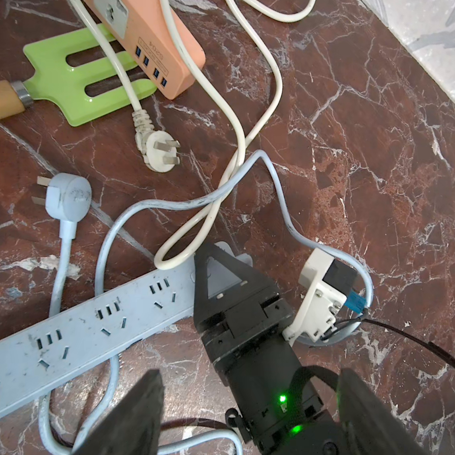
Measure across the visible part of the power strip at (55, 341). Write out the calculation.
Actual span ≈ 4.4 cm
Opposite edges: (45, 320), (72, 378)
Span in the image = √((72 - 45)² + (378 - 320)²) = 64 px
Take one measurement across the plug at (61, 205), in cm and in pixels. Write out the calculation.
Actual span ≈ 4.9 cm
Opposite edges: (32, 198), (87, 211)
Span in the image = √((87 - 32)² + (211 - 198)²) = 57 px
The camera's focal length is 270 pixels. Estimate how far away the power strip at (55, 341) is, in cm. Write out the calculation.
Depth = focal length × actual span / span in the image = 270 × 4.4 / 64 = 18.6 cm
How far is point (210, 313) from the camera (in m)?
0.201
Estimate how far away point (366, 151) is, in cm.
39.9
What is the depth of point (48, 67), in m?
0.226
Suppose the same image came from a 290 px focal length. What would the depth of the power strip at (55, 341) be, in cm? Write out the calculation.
Depth = focal length × actual span / span in the image = 290 × 4.4 / 64 = 19.9 cm
